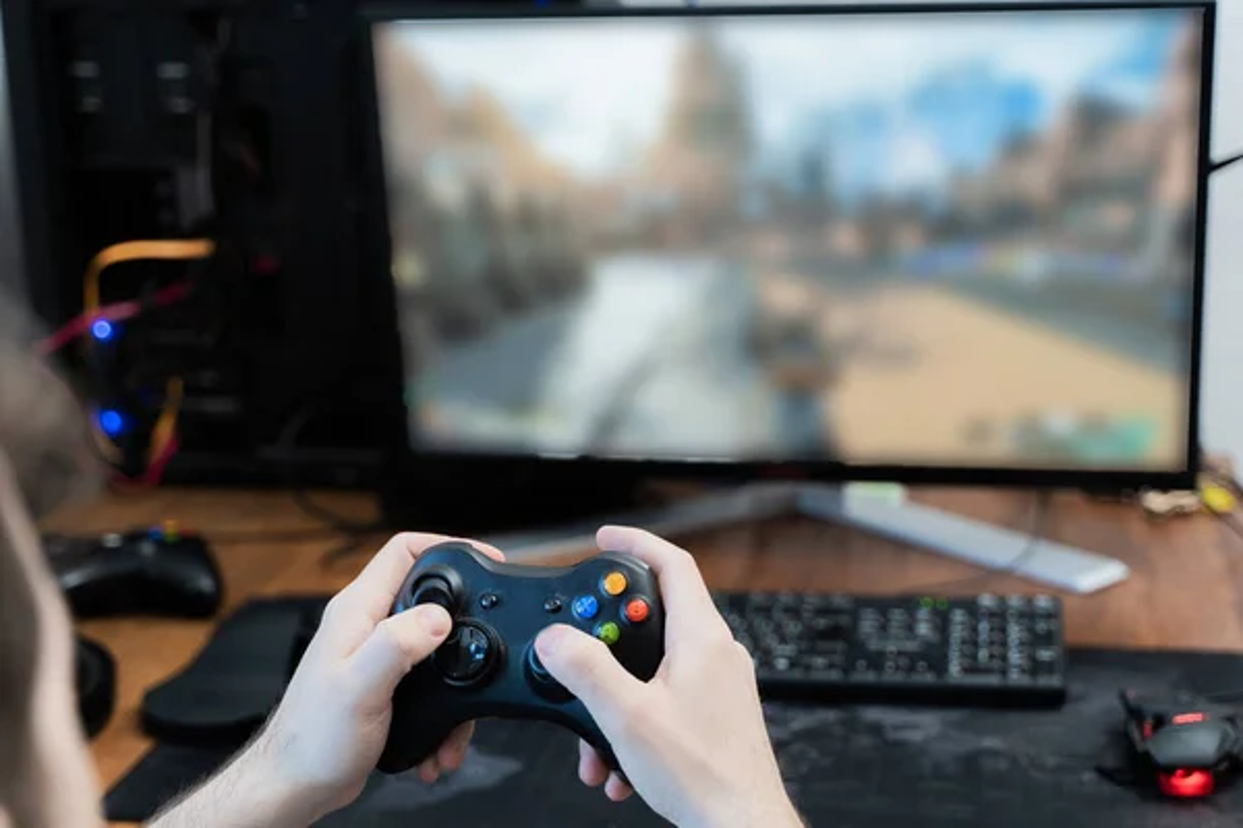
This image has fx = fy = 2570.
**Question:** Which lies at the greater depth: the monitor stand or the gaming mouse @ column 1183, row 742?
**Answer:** monitor stand

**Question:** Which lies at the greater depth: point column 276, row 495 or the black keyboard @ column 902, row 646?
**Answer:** point column 276, row 495

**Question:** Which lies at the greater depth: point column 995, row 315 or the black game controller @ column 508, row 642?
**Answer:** point column 995, row 315

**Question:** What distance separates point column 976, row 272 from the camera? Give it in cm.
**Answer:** 167

